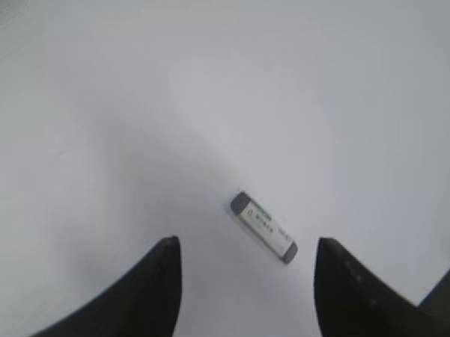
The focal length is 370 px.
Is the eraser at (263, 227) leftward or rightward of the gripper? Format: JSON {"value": "right"}
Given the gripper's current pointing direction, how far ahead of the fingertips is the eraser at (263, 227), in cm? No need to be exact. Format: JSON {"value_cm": 14}
